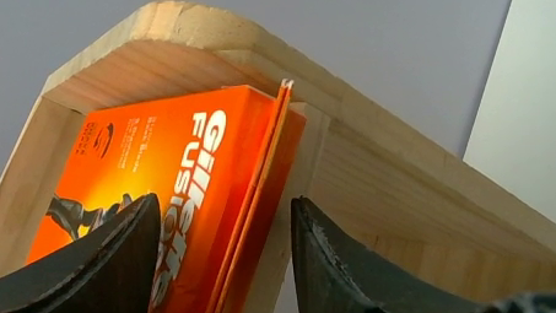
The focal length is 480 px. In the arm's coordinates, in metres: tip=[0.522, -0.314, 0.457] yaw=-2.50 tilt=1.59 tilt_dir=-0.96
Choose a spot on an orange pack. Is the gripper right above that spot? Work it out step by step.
Orange pack: pixel (192, 150)
Spot straight below the gripper: (226, 205)
Offset right in the picture: about -0.004 m
Offset up in the picture: about 0.019 m
Picture right, in the arm's axes = (cos(yaw), sin(yaw)) = (cos(-2.50), sin(-2.50)) = (-0.801, -0.598)
Picture up, in the arm's axes = (-sin(yaw), cos(yaw)) = (0.598, -0.801)
Move = offset right * picture right + offset up * picture up = -0.004 * (-0.801, -0.598) + 0.019 * (0.598, -0.801) = (0.015, -0.013) m
Target = tip + move = (0.522, -0.314) + (0.015, -0.013) = (0.537, -0.327) m
Length of the move = sqrt(0.015^2 + (-0.013)^2) = 0.01985 m
Lined up (within 0.02 m)? 0.01985 < 0.02, so yes
